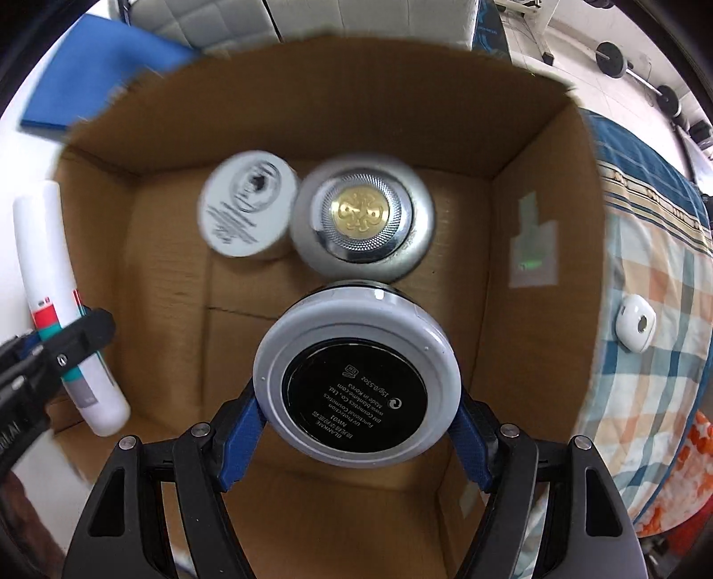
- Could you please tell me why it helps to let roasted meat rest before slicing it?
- Resting helps the meat hold on to more of its juices when it is cut.
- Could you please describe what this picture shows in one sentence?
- A black and blue gripper holds a round container with a black label over an open cardboard box containing two other round items, with a white tube at the left and checked fabric at the right.
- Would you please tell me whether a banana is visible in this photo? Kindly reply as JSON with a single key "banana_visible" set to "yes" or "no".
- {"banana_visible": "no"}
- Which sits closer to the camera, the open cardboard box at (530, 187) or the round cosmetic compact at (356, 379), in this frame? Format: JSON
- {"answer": "round cosmetic compact"}
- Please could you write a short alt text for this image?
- Gripper holding a round container above an open cardboard box.
